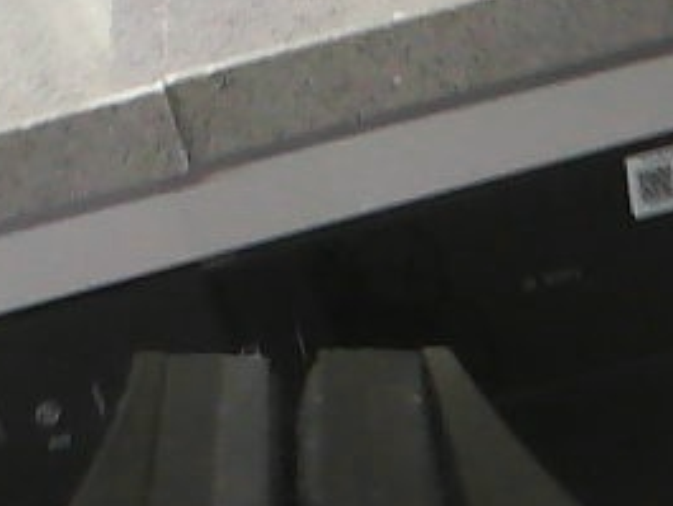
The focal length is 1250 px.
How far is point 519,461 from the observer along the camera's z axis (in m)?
0.098

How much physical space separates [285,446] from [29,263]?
45.2cm

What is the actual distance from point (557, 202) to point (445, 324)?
0.251 feet

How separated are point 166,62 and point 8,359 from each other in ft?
0.515

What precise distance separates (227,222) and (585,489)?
0.230 m

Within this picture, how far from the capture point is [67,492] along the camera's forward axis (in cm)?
60.3

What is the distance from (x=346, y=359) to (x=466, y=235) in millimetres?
451

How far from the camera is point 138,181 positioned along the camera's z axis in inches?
20.24

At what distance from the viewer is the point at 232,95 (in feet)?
1.639

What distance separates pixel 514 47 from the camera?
0.505 metres

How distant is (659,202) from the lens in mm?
563

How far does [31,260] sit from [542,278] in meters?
0.226

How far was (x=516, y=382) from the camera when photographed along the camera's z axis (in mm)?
602

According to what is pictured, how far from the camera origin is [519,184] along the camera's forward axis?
0.550 meters

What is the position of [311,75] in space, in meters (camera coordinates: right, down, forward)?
(-0.010, -0.071, 0.499)

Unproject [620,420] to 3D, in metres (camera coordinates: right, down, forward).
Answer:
(0.135, 0.079, 0.619)

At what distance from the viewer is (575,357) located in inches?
23.55

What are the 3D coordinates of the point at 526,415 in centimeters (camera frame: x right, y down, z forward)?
(9.0, 7.6, 61.1)
